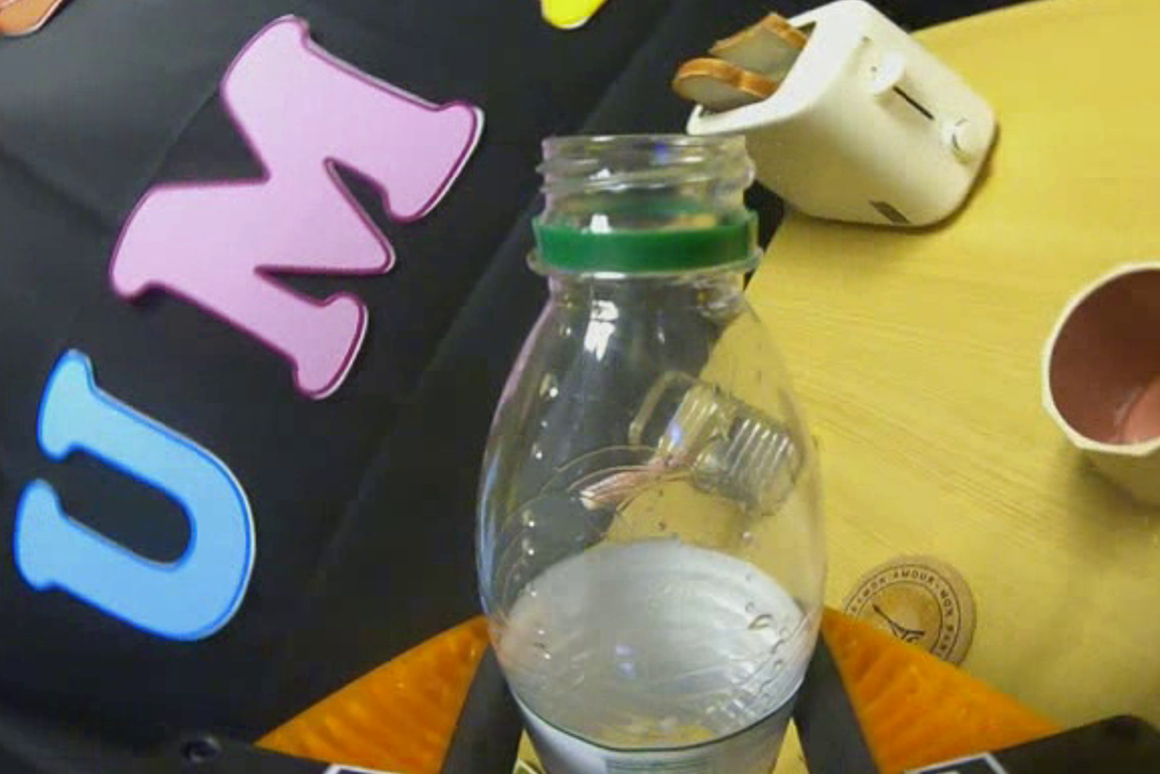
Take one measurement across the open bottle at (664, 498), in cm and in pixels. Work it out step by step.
Actual span ≈ 5.2 cm
Edges: (480, 498), (818, 498)
Span in pixels = 818 − 480 = 338 px
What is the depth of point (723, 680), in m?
0.092
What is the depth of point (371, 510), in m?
0.599
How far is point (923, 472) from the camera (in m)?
0.365
